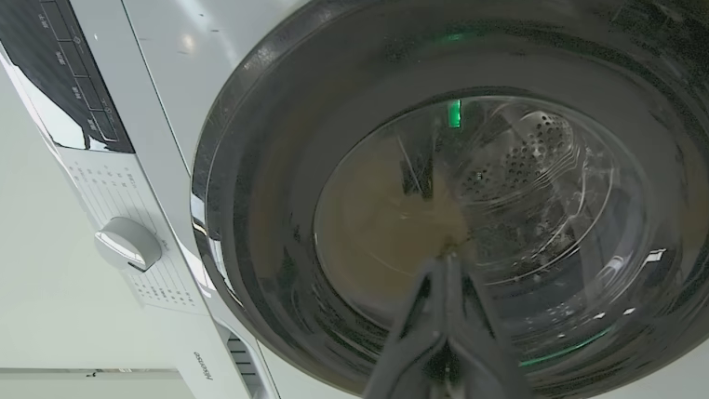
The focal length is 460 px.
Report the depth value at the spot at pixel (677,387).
approx. 488 mm
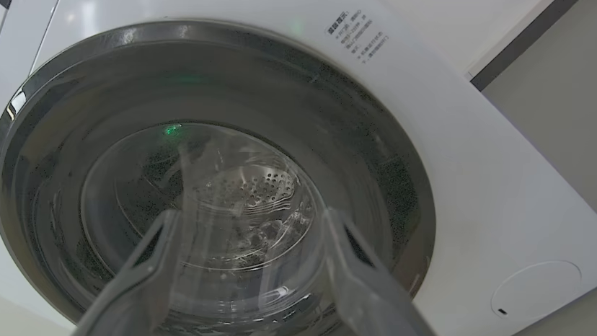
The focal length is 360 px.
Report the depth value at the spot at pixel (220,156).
approx. 411 mm
